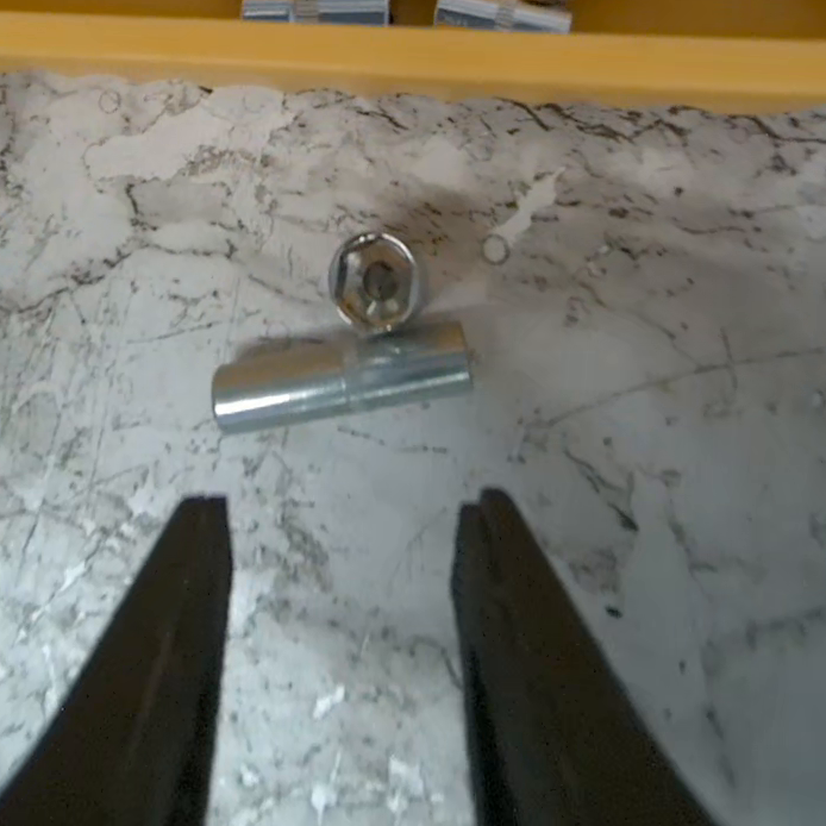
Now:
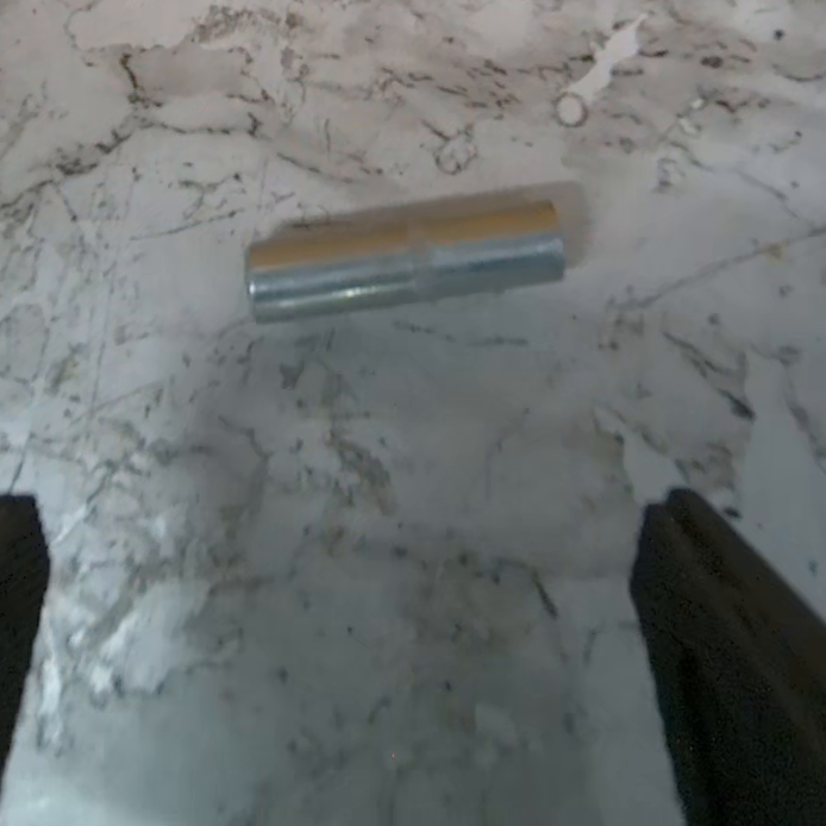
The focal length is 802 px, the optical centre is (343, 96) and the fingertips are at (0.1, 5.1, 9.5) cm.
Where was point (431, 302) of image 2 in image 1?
[368, 412]
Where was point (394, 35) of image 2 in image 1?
[349, 176]
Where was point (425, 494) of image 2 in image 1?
[357, 576]
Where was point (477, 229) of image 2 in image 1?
[402, 360]
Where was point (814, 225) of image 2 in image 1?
[700, 364]
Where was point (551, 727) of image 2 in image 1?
[450, 782]
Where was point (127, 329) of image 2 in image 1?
[122, 417]
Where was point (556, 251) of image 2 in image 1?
[470, 380]
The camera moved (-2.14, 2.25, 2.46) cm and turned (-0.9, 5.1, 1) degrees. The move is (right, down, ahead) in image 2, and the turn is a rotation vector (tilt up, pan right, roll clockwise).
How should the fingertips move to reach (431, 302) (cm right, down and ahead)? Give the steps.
Match in image 1: (368, 412)
Lens distortion: small
Without the rotation = (368, 412) rotated by (0.9, -5.1, -1) degrees = (302, 398)
Disparity in x = 302 - 431 = -129 px
Pixels from centre = 302 - 343 = -41 px
Depth = (focal length * move right - pixels from centre * move ahead) / disparity = (802 * (-2.14) - (-41) * 2.46) / (-129) = (-1716.28 - (-100.86)) / (-129) = -1615.42 / (-129) = 12.5 cm
Right of the camera ~ 1.4 cm
Down from the camera ~ 3.0 cm
From the fingertips = (right, down, depth) - fingertips = (1.4, 3.0, 12.5) - (0.1, 5.1, 9.5) = (1.3, -2.1, 3.0) cm
Would the fingertips close on that exact spot? no
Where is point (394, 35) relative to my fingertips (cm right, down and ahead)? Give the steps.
Match in image 1: (349, 176)
Lens distortion: small, but non-square pixels can throw off triangulation
Estimated depth ~ 13.6 cm
Right of the camera = (x - centre x) * depth / focal length = (394 - 343) * 13.6 / 802 = 0.9 cm
Down from the camera = (y - centre y) * depth / focal length = (35 - 96) * 13.6 / 802 = -1.0 cm
From the fingertips = (right, down, depth) - fingertips = (0.9, -1.0, 13.6) - (0.1, 5.1, 9.5) = (0.8, -6.1, 4.1) cm
Would the fingertips close on that exact spot? no
